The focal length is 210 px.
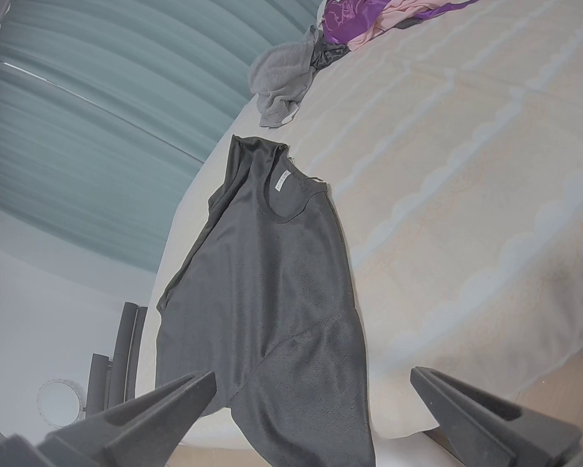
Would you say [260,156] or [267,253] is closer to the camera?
[267,253]

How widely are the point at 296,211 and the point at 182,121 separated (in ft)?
5.41

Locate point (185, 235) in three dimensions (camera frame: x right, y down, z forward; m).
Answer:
(-0.397, -0.001, 0.766)

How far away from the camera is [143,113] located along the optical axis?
132.1 cm

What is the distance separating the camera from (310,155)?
290 mm

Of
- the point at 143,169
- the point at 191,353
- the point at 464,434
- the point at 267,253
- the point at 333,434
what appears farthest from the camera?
the point at 143,169

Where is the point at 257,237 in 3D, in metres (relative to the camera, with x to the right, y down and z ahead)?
(-0.043, 0.005, 0.273)

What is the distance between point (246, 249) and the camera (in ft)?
0.97

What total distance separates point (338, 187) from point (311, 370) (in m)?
0.17

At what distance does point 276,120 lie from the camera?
0.42 meters

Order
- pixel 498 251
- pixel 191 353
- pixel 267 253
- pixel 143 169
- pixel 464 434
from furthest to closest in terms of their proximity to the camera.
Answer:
1. pixel 143 169
2. pixel 191 353
3. pixel 267 253
4. pixel 498 251
5. pixel 464 434

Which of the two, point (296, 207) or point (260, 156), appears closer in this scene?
point (296, 207)

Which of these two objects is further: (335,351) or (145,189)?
(145,189)

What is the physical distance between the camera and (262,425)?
5.74 inches

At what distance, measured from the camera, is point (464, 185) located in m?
0.12

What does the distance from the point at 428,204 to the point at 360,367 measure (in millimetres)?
120

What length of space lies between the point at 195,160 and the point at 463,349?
6.283 feet

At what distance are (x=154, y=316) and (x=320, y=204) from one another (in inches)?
33.26

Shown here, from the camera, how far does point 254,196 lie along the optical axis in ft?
1.10

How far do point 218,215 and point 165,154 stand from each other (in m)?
1.51

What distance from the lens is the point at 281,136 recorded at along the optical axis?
1.343 feet

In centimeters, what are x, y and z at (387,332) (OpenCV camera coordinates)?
(6.0, 6.1, 11.7)

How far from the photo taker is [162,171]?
1.66 meters
